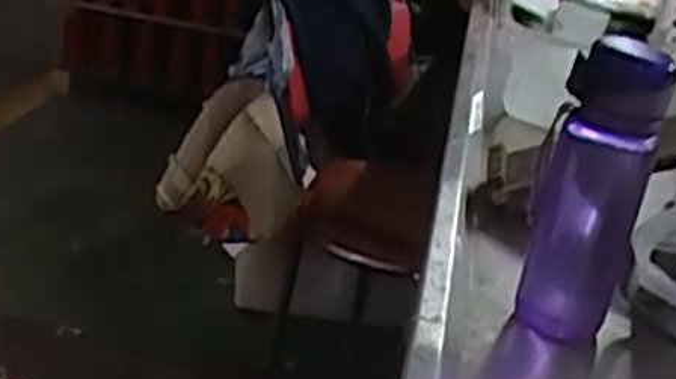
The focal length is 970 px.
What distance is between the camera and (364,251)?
164.2cm

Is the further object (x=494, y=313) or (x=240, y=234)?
(x=240, y=234)

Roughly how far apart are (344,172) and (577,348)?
884 mm

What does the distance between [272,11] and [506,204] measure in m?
0.652

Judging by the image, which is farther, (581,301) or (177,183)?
(177,183)

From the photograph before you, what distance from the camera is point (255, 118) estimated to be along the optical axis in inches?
58.41

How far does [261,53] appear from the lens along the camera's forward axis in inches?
60.88

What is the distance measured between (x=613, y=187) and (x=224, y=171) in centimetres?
86.2

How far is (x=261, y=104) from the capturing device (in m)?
1.511

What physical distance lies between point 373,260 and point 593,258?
89.0 centimetres

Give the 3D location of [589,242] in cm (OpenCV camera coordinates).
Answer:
(19.1, 4.0, 75.0)

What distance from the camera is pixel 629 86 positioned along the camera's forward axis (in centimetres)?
74.4

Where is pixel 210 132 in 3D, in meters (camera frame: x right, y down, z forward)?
(-0.193, -0.087, 1.461)

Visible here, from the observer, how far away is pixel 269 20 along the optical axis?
152.9cm

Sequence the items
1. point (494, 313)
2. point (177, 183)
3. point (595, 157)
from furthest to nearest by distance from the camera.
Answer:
point (177, 183) → point (494, 313) → point (595, 157)

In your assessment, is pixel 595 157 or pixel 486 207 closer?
pixel 595 157

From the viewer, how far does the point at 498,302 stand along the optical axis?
83.1 centimetres

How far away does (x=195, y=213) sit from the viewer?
151.3cm

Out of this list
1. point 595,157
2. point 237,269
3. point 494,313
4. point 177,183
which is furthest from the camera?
point 237,269

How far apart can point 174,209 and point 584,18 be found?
3.868 feet

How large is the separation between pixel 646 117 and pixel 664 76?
0.033 meters

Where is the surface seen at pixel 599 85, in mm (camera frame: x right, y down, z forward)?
(197, -79, 743)

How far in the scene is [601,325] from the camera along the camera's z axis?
2.543 feet
